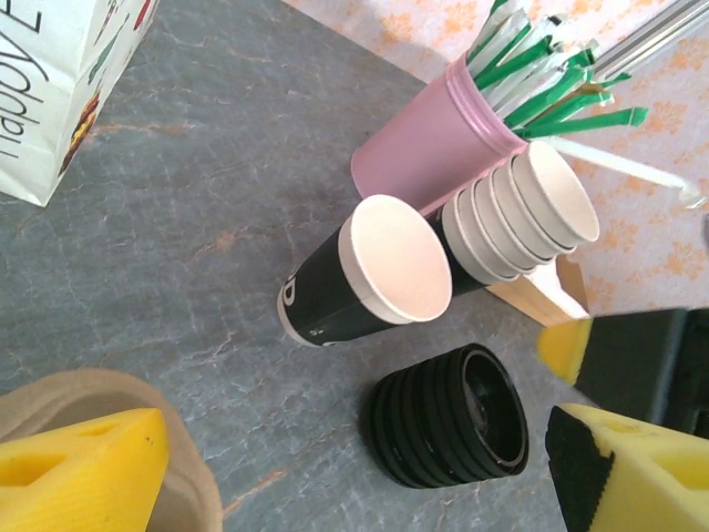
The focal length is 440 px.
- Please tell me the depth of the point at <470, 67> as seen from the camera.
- Looks like 359 mm.
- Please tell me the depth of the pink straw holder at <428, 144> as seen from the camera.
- Looks like 396 mm.
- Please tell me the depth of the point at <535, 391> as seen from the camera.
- Looks like 520 mm.
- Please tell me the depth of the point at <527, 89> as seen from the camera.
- Looks like 330 mm.
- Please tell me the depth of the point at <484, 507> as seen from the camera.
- Looks like 387 mm.
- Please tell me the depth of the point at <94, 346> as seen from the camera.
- Looks like 246 mm.
